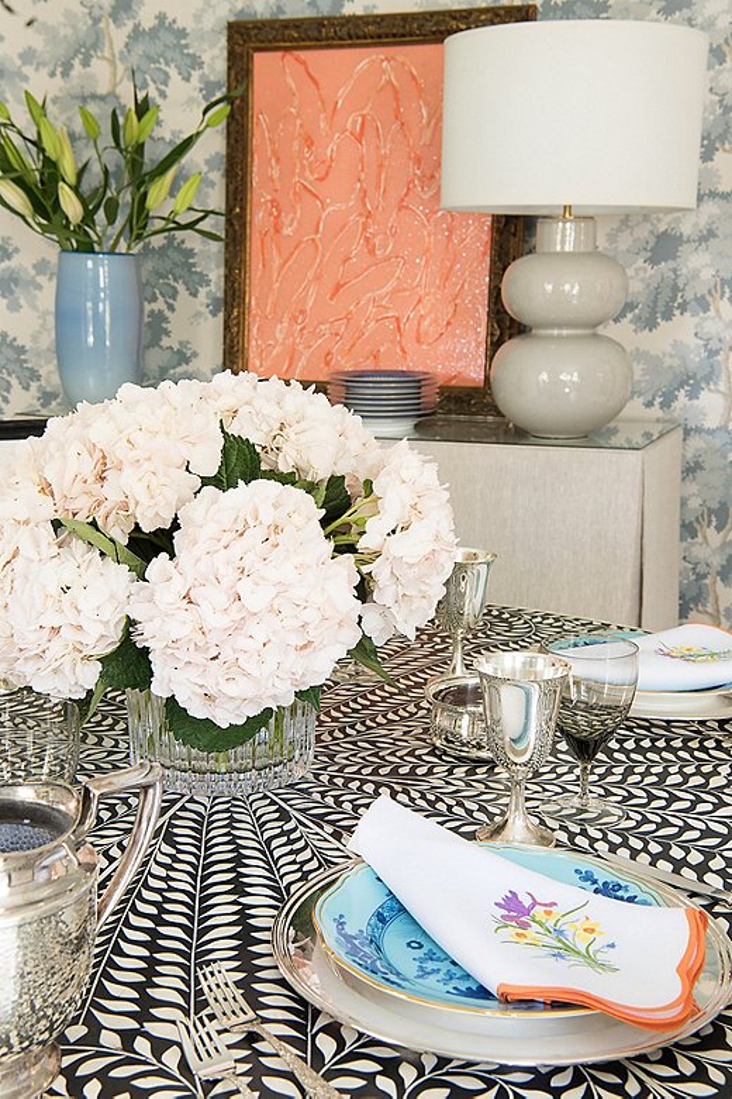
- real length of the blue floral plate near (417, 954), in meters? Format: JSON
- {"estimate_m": 0.23}
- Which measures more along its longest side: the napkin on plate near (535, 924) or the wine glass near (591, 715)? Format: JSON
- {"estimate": "napkin on plate"}
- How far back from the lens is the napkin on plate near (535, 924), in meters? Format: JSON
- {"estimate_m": 1.38}
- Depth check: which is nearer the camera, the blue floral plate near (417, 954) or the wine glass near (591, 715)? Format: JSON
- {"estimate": "blue floral plate"}
